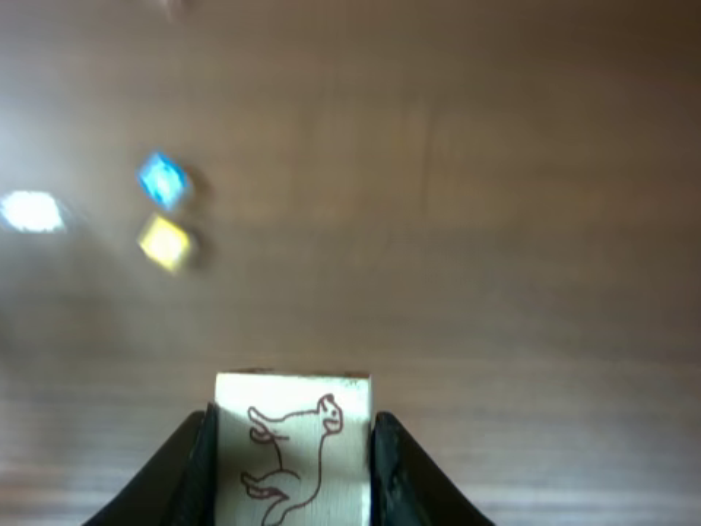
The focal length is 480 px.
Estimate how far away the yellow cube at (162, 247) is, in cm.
39.8
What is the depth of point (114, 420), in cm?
41.6
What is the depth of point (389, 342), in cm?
41.0
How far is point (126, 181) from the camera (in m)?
0.423
